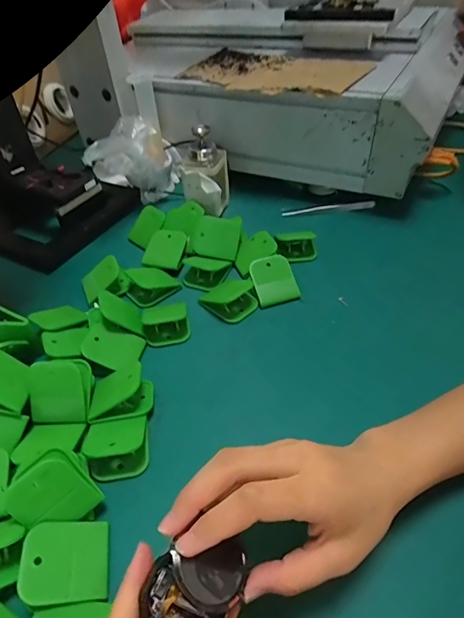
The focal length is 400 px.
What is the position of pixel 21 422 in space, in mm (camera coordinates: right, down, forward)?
(-174, 94, 317)

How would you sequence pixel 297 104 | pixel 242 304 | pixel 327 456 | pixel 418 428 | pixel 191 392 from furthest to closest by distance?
1. pixel 297 104
2. pixel 242 304
3. pixel 191 392
4. pixel 418 428
5. pixel 327 456

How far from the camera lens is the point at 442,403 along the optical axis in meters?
0.30

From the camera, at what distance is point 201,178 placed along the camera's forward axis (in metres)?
0.52

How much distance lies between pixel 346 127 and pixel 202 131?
0.575 ft

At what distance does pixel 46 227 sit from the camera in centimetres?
54.9

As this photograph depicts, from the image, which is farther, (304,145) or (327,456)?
(304,145)

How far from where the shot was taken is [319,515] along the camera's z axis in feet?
0.66

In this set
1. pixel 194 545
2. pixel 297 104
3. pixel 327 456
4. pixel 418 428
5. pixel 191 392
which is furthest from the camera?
pixel 297 104

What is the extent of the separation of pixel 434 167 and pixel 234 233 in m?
0.29

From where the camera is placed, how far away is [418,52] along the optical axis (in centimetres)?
53.6

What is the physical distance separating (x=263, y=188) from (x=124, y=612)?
1.713 ft

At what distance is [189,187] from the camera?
0.54 metres

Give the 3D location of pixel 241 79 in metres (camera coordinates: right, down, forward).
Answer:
(0.012, -0.304, 0.534)

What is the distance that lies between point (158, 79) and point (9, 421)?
1.570 ft

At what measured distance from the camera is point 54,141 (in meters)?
0.65

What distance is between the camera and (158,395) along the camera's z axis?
36.1 centimetres

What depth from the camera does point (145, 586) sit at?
20.0cm

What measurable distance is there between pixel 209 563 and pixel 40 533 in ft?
0.42

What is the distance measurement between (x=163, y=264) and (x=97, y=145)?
16.3 centimetres

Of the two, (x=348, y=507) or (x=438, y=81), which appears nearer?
(x=348, y=507)

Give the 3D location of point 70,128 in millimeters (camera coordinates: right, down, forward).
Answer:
(-267, -298, 649)

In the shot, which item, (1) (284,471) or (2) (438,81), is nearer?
(1) (284,471)
